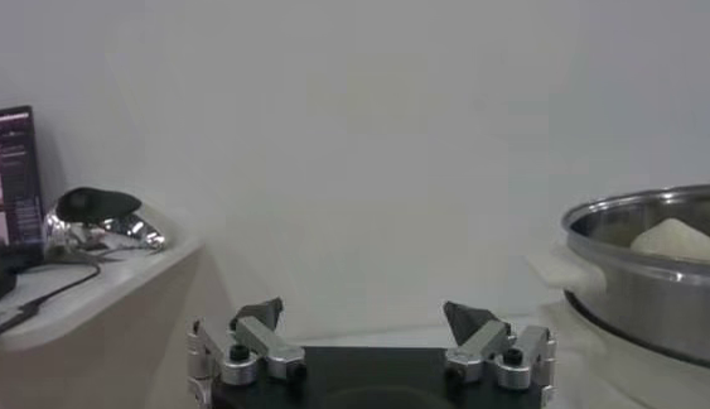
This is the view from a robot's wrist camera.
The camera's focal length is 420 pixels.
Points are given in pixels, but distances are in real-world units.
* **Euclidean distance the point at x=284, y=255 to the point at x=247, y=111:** 24.5 centimeters
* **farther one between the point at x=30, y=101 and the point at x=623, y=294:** the point at x=30, y=101
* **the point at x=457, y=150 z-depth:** 66.4 centimeters
